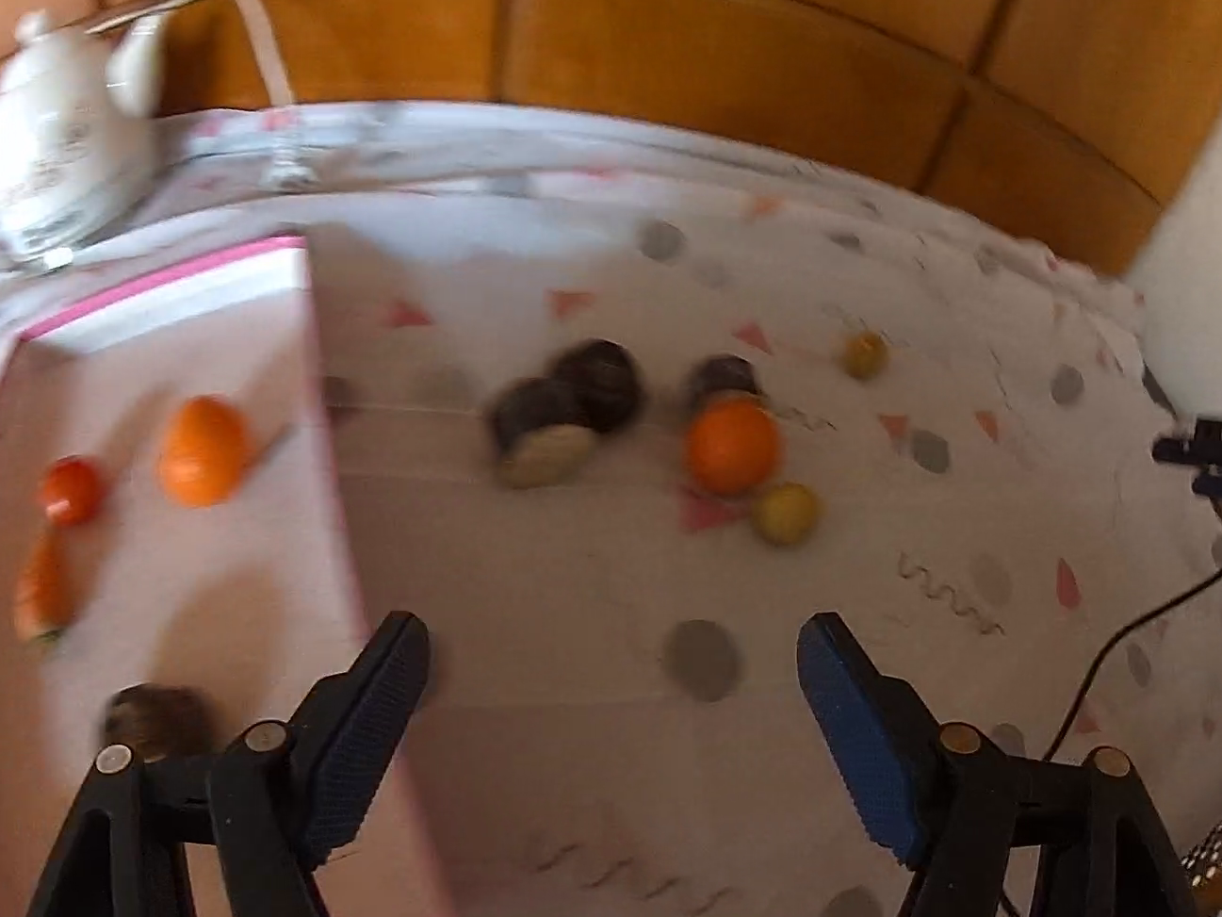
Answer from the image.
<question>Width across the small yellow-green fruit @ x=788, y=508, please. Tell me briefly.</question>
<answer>Somewhere near 2.7 centimeters.</answer>
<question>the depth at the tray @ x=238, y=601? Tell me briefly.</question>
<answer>Roughly 16.5 centimeters.</answer>
